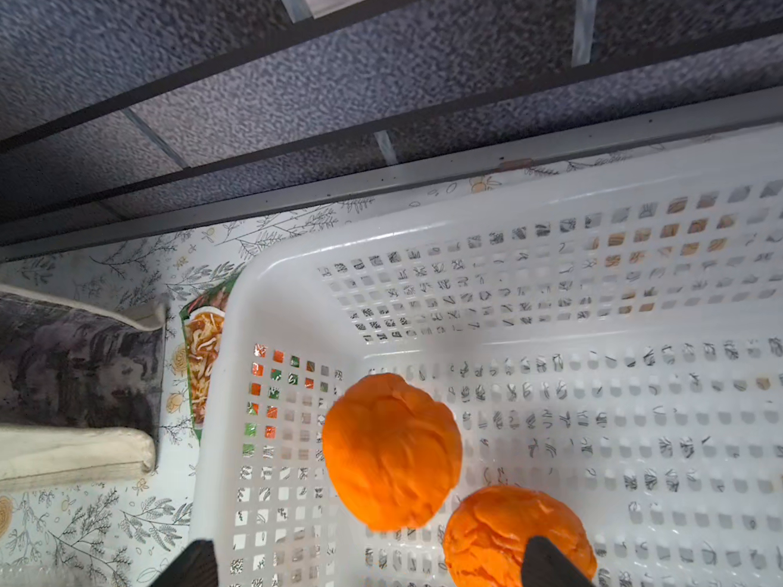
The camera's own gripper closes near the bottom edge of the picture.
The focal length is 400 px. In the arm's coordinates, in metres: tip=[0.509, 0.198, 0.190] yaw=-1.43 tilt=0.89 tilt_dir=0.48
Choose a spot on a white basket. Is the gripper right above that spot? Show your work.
White basket: at (530, 195)
Where the gripper would land: (454, 529)
Gap right in the picture ≈ 0.052 m
Gap up in the picture ≈ 0.133 m
Picture right, in the arm's axes = (cos(yaw), sin(yaw)) = (cos(-1.43), sin(-1.43)) = (0.140, -0.990)
Picture up, in the arm's axes = (-sin(yaw), cos(yaw)) = (0.990, 0.140)
Move = gap right × picture right + gap up × picture up = 0.052 × (0.140, -0.990) + 0.133 × (0.990, 0.140) = (0.139, -0.033) m
Goal = tip + move = (0.509, 0.198) + (0.139, -0.033) = (0.648, 0.165) m
Distance to move = √(0.139² + (-0.033)²) = 0.143 m
Lined up (within 0.02 m)? 0.143 ≥ 0.02, so no
